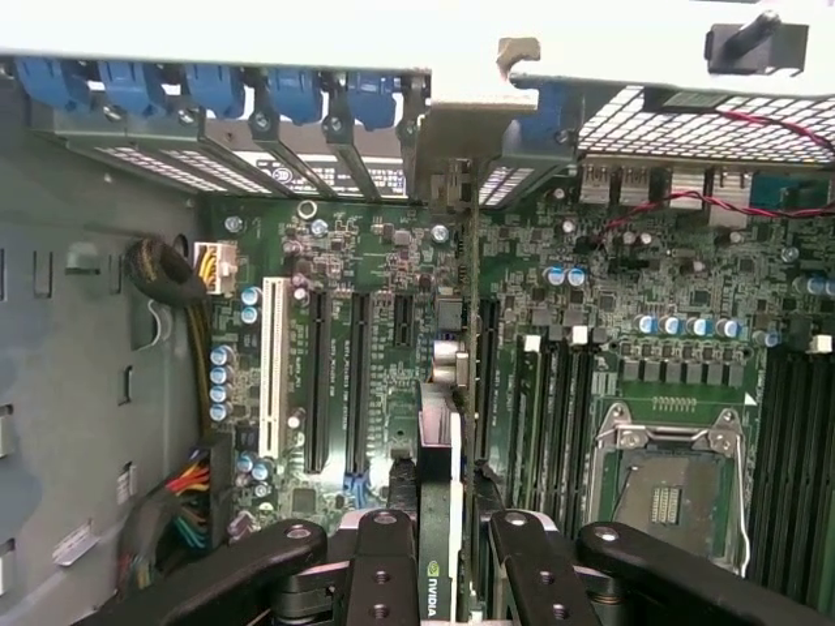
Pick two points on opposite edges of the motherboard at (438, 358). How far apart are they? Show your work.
Actual span: about 27.2 cm
Endpoints: (215, 342), (765, 383)
Apparent span = sqrt((765 - 215)^2 + (383 - 342)^2) = 552 px
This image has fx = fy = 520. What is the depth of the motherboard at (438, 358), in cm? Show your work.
Distance = focal length * actual span / apparent span = 520 * 27.2 / 552 = 25.6 cm
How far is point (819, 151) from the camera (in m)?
0.19
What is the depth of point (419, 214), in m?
0.25
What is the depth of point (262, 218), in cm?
24.7
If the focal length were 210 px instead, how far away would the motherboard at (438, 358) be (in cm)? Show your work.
Distance = focal length * actual span / apparent span = 210 * 27.2 / 552 = 10.3 cm
